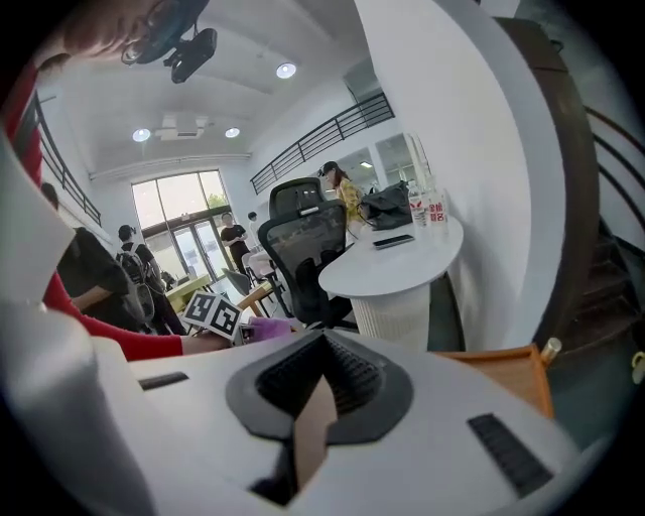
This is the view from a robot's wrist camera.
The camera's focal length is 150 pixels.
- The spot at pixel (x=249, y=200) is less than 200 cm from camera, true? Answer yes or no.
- no
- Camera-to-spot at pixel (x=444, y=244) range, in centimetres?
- 41 cm
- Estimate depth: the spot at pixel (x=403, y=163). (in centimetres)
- 332 cm
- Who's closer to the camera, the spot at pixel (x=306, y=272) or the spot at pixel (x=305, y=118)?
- the spot at pixel (x=306, y=272)
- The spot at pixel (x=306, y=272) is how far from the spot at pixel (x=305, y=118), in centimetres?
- 509 cm
